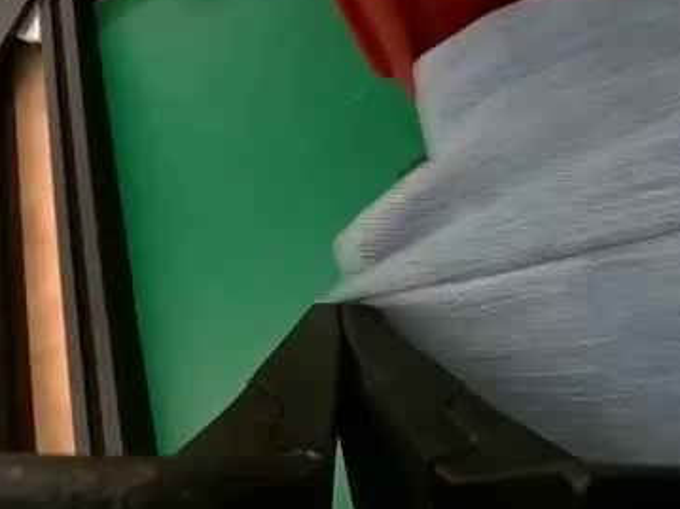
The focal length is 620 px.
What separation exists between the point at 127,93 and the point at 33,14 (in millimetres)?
70

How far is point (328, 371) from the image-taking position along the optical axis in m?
0.080

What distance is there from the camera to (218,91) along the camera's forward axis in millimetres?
238

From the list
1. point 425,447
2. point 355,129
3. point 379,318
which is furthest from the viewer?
point 355,129

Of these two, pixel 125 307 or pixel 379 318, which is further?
pixel 125 307

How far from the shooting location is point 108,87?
258 millimetres

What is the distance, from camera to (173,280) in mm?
222

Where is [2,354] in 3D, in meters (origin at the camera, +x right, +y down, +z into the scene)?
(-0.131, 0.039, 0.224)

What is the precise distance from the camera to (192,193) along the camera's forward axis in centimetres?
22.9

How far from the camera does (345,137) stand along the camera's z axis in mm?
213

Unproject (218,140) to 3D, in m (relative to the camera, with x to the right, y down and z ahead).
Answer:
(-0.047, -0.044, 0.231)

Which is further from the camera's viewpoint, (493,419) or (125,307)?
(125,307)

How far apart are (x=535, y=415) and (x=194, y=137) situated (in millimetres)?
169

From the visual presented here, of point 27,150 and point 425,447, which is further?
point 27,150

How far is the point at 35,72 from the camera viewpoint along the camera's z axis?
10.52 inches

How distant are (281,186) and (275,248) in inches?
0.90

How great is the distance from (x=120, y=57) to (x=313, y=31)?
9.4 cm

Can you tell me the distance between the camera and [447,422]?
67mm

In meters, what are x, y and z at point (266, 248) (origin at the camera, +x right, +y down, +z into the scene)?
(-0.026, -0.002, 0.213)

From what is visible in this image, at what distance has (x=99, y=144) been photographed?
239mm

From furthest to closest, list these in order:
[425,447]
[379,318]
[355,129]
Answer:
[355,129] > [379,318] > [425,447]

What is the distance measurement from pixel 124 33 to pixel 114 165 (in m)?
0.068

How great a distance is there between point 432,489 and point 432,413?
0.011 m
